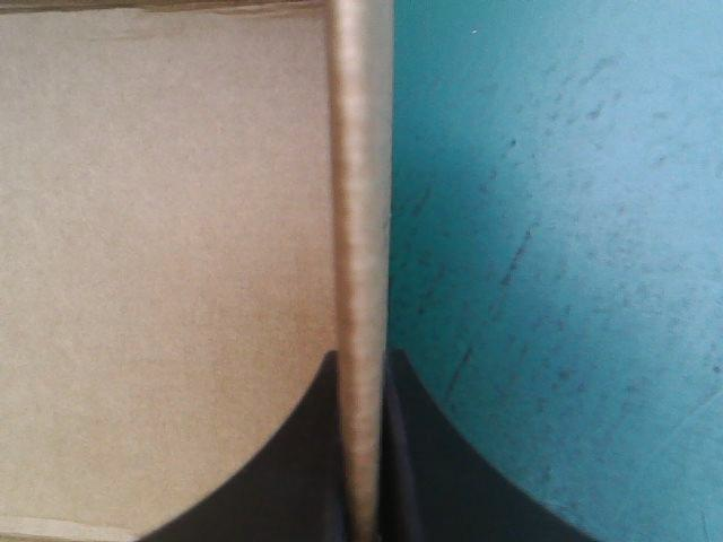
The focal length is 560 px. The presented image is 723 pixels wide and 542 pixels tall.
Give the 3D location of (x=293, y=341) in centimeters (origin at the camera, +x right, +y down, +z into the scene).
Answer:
(-2.0, 3.0, 17.0)

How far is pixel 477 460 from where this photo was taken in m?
0.079

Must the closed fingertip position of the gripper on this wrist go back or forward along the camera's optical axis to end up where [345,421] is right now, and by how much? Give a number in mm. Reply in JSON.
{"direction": "back", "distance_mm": 33}

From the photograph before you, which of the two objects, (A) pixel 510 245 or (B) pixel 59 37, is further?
(A) pixel 510 245

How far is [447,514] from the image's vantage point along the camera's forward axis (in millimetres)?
64

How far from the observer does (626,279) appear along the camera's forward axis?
0.211 metres

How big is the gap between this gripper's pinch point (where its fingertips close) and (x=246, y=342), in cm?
6.2

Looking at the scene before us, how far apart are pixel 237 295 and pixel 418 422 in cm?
9.4

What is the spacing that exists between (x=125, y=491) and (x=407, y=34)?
21.2 centimetres

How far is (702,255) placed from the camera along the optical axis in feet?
0.668

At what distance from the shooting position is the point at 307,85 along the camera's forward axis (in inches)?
6.06

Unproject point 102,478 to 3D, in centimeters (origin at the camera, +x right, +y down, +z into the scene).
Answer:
(-8.7, 7.9, 19.1)

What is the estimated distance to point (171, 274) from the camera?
6.71 inches

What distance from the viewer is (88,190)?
0.169 m

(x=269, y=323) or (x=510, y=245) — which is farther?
(x=510, y=245)

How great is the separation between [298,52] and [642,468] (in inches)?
7.36

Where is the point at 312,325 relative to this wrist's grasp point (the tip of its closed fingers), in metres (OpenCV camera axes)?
(-0.016, -0.008, 0.046)

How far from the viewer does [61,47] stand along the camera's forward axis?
0.164m

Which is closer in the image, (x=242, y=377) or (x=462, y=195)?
(x=242, y=377)

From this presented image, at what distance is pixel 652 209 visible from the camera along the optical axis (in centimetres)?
21.0

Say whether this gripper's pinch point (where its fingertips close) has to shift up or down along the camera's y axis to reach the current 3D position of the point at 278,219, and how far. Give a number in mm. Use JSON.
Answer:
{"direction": "up", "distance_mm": 40}

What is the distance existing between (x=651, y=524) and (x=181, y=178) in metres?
0.202

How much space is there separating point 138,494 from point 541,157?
0.193 meters

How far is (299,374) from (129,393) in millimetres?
57

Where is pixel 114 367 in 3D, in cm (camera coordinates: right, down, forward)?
(-7.9, 3.9, 18.0)
